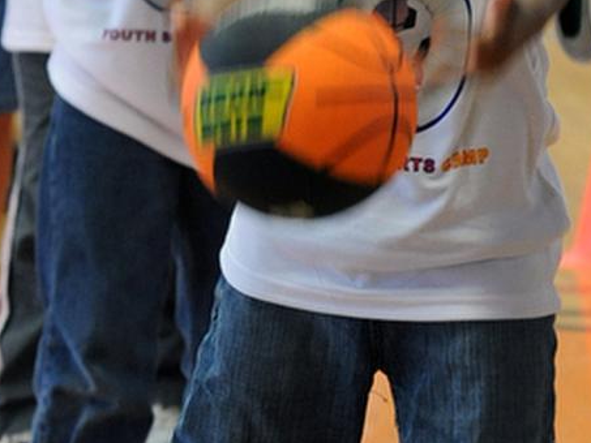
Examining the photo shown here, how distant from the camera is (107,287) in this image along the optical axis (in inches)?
182

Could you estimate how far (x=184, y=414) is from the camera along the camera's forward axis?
11.8 feet

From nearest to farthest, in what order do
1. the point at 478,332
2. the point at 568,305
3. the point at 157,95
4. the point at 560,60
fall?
the point at 478,332 → the point at 157,95 → the point at 568,305 → the point at 560,60

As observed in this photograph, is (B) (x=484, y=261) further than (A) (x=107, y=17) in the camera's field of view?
No

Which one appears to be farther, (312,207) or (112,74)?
(112,74)

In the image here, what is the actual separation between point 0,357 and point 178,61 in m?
2.69

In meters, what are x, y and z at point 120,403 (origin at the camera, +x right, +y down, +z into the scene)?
(-0.22, 0.23, 4.68)

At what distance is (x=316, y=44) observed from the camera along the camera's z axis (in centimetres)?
280

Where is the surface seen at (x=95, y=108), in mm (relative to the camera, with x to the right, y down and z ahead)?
(-242, -137, 4592)

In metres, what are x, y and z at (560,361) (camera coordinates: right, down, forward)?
(0.47, 0.25, 6.75)

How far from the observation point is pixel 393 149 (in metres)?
2.89

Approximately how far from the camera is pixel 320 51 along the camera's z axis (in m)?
2.80

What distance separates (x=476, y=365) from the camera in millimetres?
3458

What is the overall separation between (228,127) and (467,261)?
2.28 ft

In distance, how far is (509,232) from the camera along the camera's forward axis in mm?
3469

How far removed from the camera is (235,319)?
140 inches

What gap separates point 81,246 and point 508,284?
1203 mm

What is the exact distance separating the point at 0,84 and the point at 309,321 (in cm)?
294

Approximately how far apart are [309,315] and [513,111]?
27cm

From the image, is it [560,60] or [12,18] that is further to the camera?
[560,60]

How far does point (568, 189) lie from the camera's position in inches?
346

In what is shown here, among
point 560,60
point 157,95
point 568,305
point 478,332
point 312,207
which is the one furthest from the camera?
point 560,60

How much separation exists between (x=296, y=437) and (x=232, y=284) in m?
0.18
